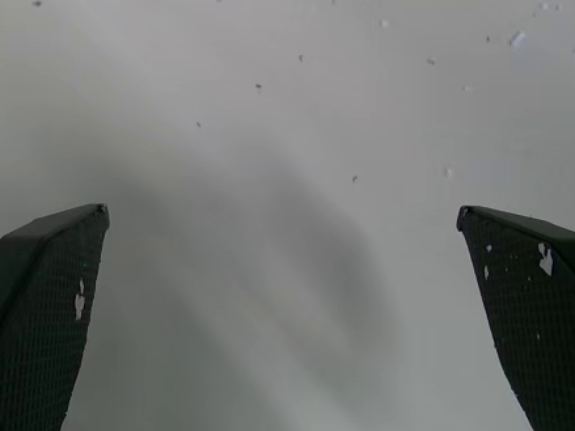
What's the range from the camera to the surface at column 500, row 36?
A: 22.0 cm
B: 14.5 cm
A
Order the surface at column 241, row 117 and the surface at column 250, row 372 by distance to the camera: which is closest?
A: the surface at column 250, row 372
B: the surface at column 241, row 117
A
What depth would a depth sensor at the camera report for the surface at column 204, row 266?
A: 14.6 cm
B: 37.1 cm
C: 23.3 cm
A
